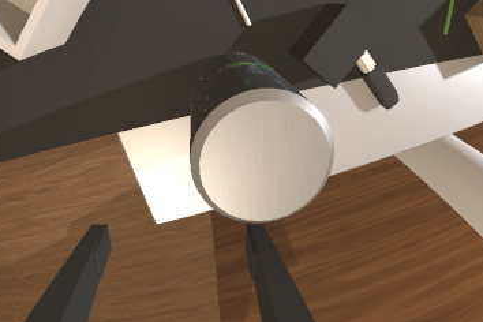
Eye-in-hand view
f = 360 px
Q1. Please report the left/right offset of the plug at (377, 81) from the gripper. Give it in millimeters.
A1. 150 mm to the right, roughly.

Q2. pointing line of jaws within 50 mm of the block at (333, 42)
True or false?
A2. false

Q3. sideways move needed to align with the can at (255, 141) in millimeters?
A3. That's 34 mm to the right.

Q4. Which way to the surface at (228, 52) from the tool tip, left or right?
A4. Right!

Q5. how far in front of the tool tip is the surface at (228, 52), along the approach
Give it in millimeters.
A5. 111 mm along the approach axis.

